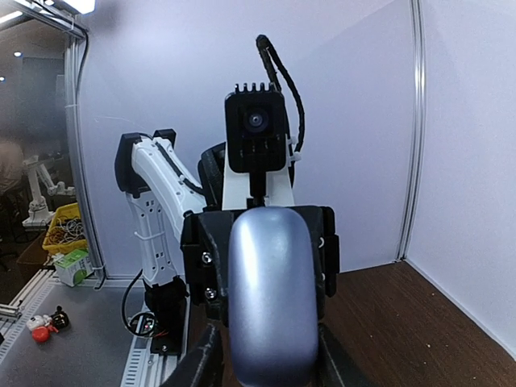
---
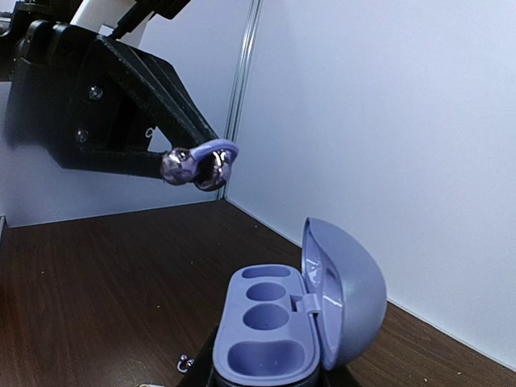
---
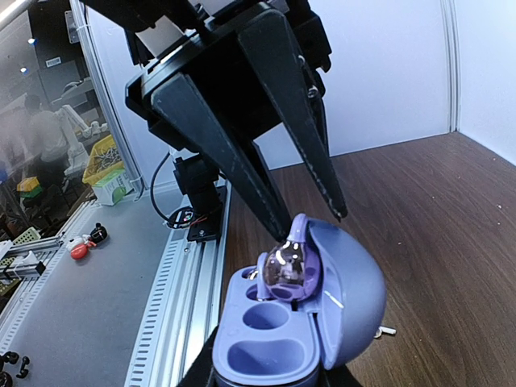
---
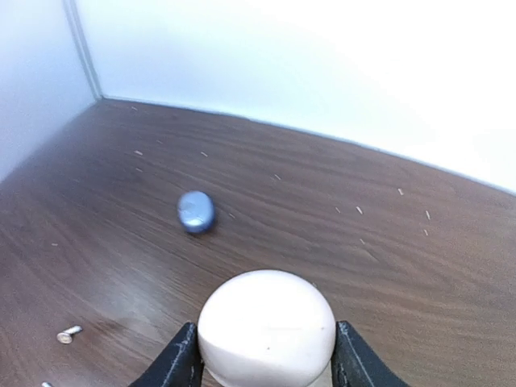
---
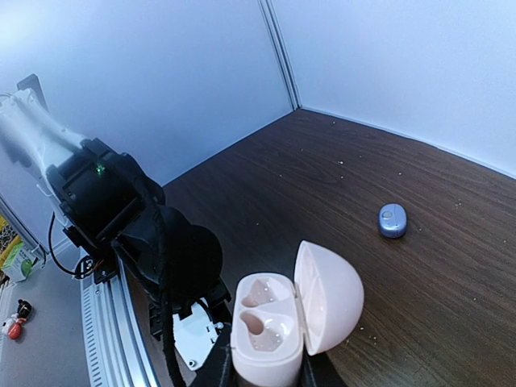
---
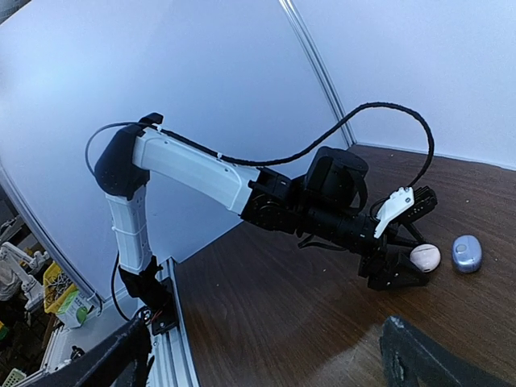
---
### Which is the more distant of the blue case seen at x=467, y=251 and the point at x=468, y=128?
The point at x=468, y=128.

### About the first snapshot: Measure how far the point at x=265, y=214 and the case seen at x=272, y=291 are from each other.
2.3 cm.

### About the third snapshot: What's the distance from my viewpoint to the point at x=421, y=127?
73.1 cm.

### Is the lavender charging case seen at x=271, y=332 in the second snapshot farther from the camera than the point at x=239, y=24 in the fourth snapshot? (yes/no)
No.

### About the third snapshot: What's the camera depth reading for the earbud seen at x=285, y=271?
7.6 cm.

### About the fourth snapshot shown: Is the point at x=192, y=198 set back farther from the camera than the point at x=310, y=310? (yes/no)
Yes.

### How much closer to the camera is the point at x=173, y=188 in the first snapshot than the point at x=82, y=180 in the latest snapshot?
30.7 cm.

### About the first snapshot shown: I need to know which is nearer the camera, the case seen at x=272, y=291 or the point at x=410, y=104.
The case seen at x=272, y=291.

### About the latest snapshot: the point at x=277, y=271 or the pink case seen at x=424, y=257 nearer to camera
The pink case seen at x=424, y=257.

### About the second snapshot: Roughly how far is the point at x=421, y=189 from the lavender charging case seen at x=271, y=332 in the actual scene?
55.4 cm.

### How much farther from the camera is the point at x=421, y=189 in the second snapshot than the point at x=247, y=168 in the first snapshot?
33.8 cm.

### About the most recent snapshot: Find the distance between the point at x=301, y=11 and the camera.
73.5 cm.

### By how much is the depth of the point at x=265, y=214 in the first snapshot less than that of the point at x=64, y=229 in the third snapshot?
61.3 cm.

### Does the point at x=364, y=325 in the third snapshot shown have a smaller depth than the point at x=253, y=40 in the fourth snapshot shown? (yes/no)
Yes.

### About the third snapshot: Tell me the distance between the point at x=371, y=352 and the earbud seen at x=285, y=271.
27.0 cm.

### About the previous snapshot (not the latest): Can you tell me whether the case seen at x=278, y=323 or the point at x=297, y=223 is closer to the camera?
The case seen at x=278, y=323.

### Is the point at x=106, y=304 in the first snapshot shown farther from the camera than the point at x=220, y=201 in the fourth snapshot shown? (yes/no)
Yes.

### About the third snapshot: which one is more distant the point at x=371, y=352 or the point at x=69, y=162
The point at x=69, y=162.

